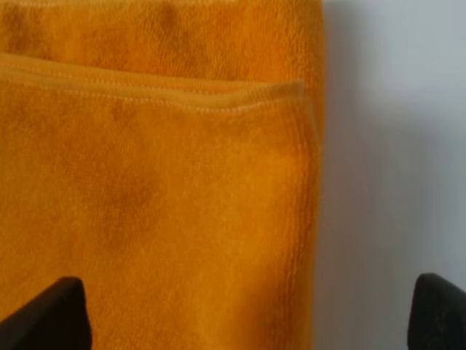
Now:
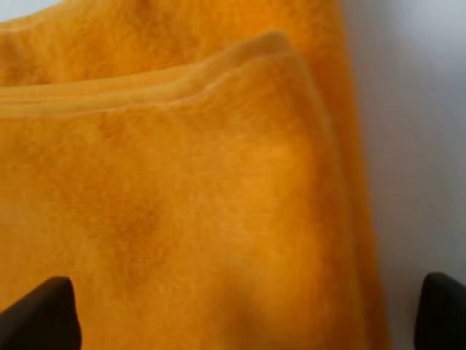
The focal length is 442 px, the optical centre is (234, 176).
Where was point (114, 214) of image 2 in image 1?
[109, 186]
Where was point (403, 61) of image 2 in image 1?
[354, 101]
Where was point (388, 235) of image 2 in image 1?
[329, 220]
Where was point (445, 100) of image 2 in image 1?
[378, 131]
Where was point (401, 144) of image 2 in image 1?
[346, 158]
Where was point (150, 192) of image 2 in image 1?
[145, 171]
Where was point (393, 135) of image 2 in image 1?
[341, 150]
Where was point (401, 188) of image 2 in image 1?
[342, 188]
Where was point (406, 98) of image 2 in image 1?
[353, 126]
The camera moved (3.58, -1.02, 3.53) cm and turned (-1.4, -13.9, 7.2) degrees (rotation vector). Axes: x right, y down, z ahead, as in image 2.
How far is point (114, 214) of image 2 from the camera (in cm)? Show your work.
Match in image 1: (109, 186)
Lens distortion: small
Corrected for the turn = (109, 186) rotated by (1.4, 13.9, -7.2) degrees = (221, 183)
Parallax in x = 221 - 114 = 107 px
Pixels from centre = 221 - 234 = -13 px
Depth = (focal length × move right - pixels from centre × move ahead) / parallax = (442 × 3.58 - (-13) × 3.53) / 107 = (1582.36 - (-45.89)) / 107 = 1628.25 / 107 = 15.2 cm
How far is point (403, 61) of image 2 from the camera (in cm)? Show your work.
Match in image 1: (354, 101)
Lens distortion: small
Corrected for the turn = (354, 101) rotated by (1.4, 13.9, -7.2) degrees = (468, 58)
Parallax in x = 468 - 403 = 65 px
Pixels from centre = 468 - 234 = 234 px
Depth = (focal length × move right - pixels from centre × move ahead) / parallax = (442 × 3.58 - 234 × 3.53) / 65 = (1582.36 - 826.02) / 65 = 756.34 / 65 = 11.6 cm
